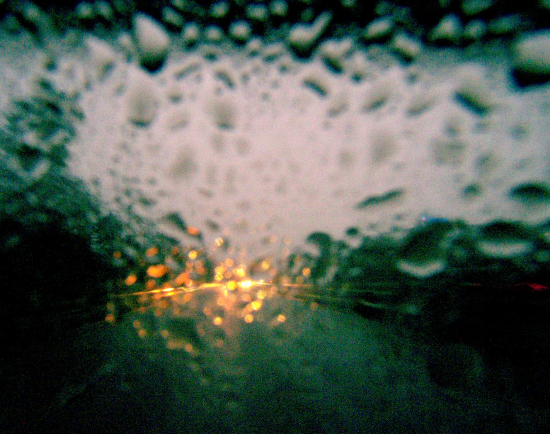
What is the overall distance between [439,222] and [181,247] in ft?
160

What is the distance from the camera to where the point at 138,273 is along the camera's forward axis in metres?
47.0

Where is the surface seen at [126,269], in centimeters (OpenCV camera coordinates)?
(-2010, 684, 4520)

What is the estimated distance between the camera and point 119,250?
43.5m

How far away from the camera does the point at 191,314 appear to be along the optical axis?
1757cm

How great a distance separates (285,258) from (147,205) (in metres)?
48.5

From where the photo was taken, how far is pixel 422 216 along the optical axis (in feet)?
252

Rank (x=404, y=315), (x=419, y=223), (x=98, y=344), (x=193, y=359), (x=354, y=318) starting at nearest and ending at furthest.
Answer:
(x=193, y=359), (x=98, y=344), (x=404, y=315), (x=354, y=318), (x=419, y=223)

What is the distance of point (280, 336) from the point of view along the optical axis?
396 inches

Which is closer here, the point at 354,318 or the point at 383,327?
the point at 383,327

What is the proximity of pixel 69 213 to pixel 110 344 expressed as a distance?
20.0 metres

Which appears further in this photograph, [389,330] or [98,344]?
[389,330]

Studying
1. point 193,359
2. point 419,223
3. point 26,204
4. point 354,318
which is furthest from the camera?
point 419,223

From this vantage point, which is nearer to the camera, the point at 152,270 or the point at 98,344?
the point at 98,344

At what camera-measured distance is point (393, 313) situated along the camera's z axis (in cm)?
1535

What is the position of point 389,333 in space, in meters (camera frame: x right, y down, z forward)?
(3.33, 3.44, 10.50)

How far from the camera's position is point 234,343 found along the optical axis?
882 centimetres

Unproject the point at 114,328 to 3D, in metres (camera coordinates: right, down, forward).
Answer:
(-6.45, 4.38, 12.86)

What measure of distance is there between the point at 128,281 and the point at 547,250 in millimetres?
60917

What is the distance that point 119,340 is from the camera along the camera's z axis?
9828 mm

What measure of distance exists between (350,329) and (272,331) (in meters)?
2.47

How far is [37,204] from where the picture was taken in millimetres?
26824

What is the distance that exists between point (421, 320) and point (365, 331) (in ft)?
10.1
